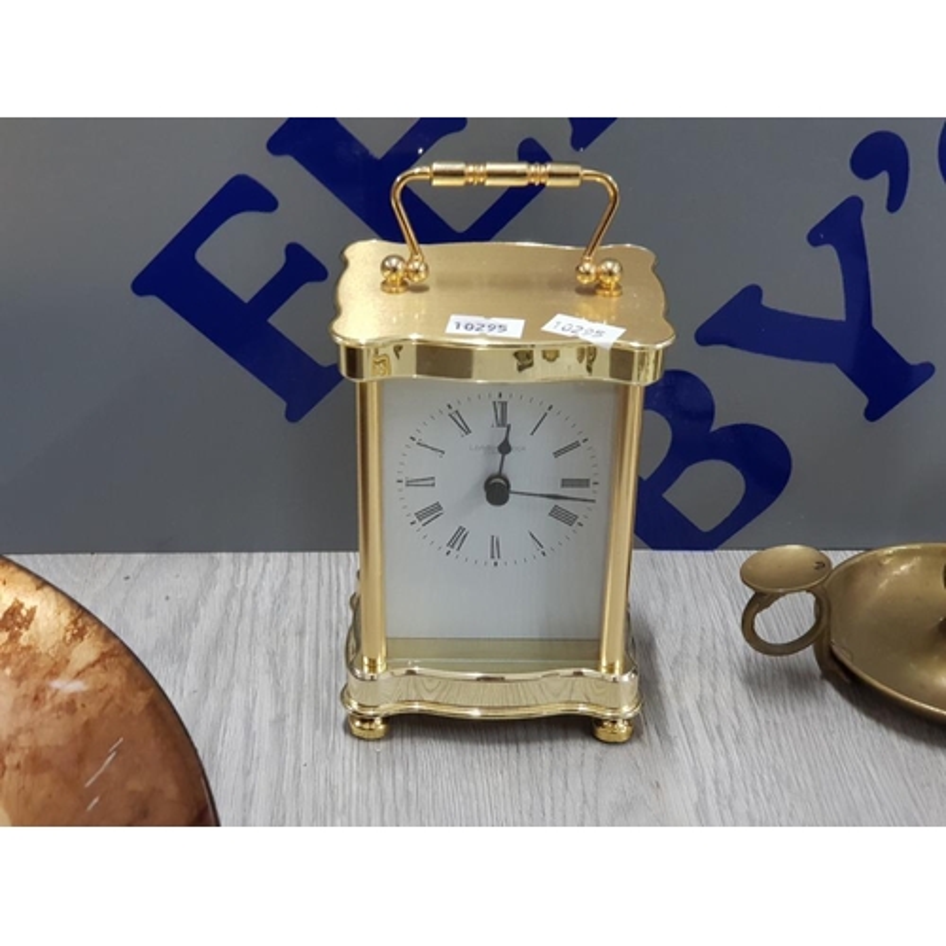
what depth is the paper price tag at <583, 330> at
The distance from the camera to the paper price tag at <583, 330> is 0.552 m.
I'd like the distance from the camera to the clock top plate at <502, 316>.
Seen from the camera, the clock top plate at <502, 316> lies at a depth of 0.558 m.
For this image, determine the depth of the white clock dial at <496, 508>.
Along the camera's viewing axis, the white clock dial at <496, 508> is 0.583 m out.
